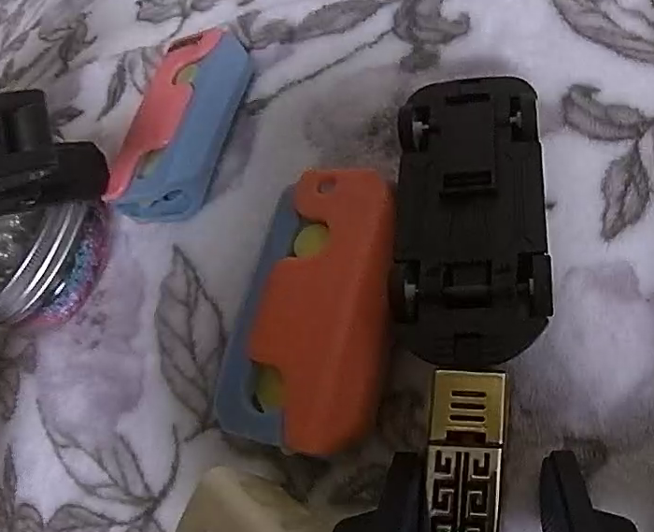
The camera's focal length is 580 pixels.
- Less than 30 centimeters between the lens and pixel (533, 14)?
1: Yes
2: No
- 1
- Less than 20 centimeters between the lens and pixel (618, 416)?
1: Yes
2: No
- 1
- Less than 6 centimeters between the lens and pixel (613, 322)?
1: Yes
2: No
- 2
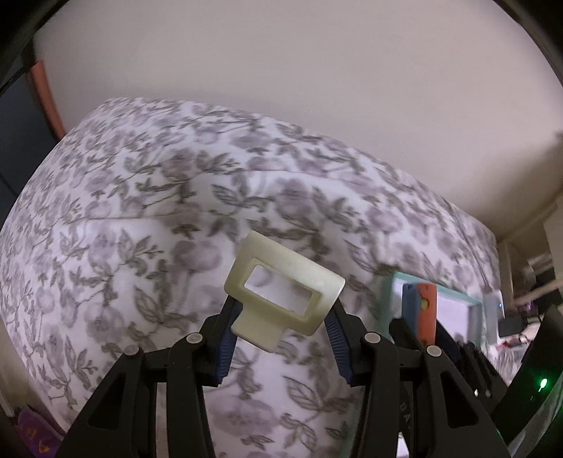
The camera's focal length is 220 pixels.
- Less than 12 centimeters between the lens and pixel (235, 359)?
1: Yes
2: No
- 2
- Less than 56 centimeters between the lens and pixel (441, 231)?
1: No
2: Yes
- 2
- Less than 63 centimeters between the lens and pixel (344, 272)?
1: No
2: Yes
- 2
